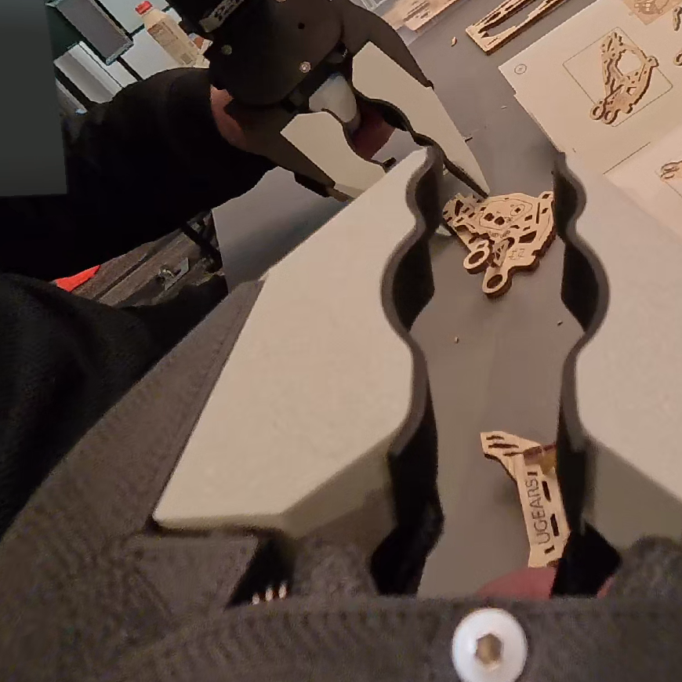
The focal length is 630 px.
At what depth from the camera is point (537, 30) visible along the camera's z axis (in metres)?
0.430

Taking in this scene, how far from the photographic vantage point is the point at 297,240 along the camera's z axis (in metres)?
0.456

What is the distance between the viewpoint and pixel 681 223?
0.213 metres

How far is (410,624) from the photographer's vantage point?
0.057 m

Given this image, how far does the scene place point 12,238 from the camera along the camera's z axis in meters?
0.458

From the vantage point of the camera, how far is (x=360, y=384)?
0.081 metres

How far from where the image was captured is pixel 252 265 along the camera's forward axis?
0.475 m

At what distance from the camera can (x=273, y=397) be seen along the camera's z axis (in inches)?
3.22

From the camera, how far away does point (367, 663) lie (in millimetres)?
55
